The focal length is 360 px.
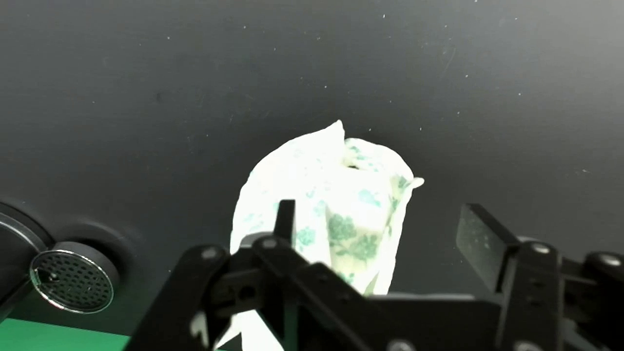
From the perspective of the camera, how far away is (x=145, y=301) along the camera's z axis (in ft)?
1.460

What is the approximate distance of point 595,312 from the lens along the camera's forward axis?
0.372ft

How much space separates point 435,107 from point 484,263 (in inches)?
7.97

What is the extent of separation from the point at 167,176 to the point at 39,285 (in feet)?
0.674

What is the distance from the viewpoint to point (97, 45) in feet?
0.995

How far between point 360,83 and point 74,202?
32.1cm

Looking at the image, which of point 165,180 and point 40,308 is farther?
point 40,308

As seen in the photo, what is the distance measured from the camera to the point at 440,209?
36.4 cm

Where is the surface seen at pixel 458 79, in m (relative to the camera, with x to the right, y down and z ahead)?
(0.122, -0.083, 0.303)

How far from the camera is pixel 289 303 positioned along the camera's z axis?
0.319 feet

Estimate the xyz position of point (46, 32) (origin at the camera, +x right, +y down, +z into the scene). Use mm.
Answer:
(-224, -121, 300)

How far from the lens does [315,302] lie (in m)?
0.085

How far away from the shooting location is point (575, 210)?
1.174 ft

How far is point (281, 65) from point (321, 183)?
0.418 feet

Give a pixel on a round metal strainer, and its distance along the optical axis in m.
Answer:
(73, 281), 0.397 m

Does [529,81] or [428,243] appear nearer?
[529,81]

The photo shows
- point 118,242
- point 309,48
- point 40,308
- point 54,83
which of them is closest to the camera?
point 309,48

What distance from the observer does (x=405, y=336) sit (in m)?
0.072
